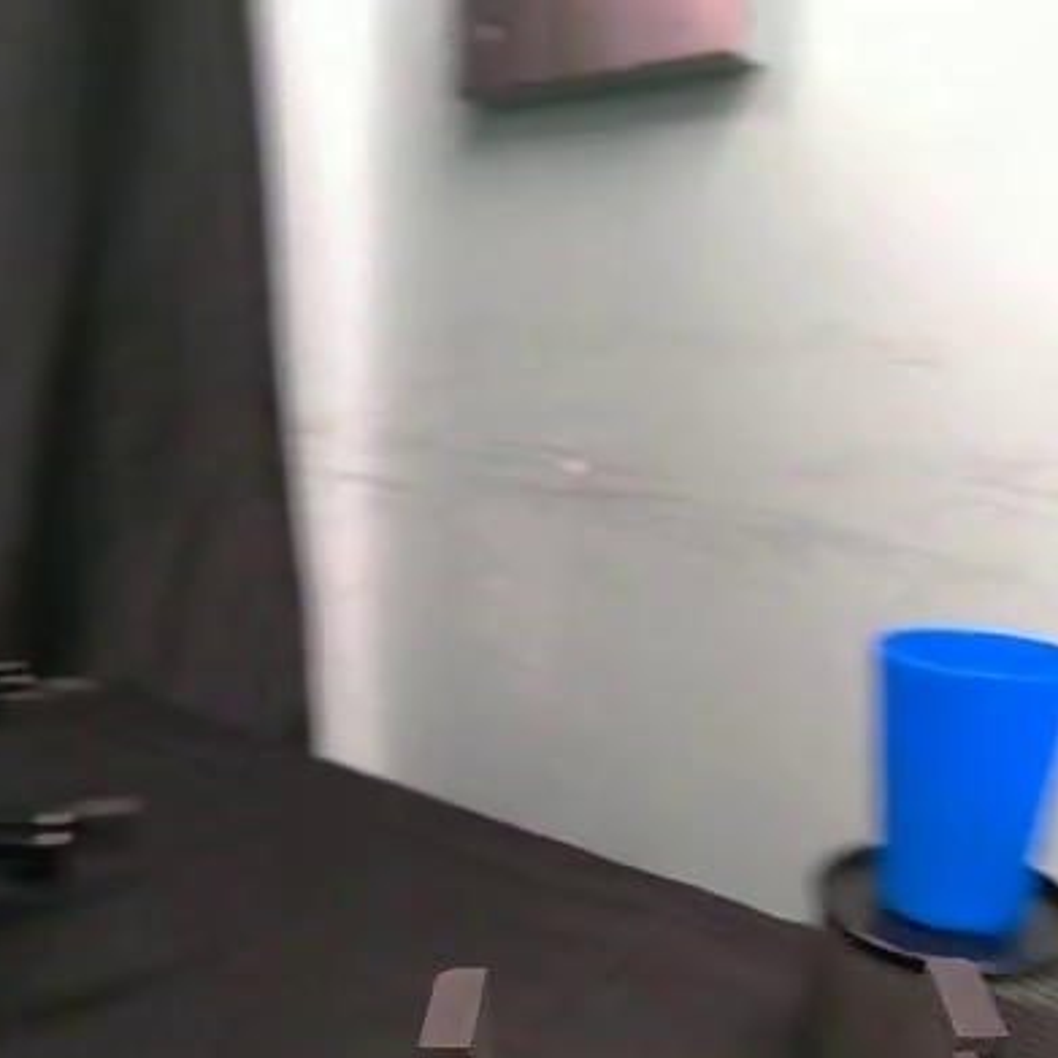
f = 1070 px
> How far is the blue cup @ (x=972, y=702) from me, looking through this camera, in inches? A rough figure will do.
12 inches
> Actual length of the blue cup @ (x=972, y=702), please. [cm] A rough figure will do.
10 centimetres
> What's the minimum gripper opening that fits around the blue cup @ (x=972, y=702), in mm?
47 millimetres
